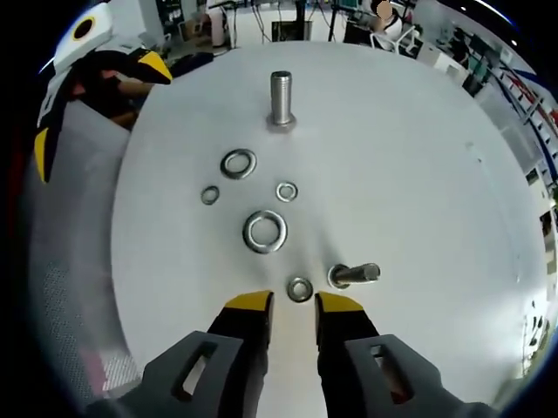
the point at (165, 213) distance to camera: 148 millimeters
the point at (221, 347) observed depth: 56 millimeters
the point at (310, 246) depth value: 138 millimeters
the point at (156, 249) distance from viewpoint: 135 millimeters
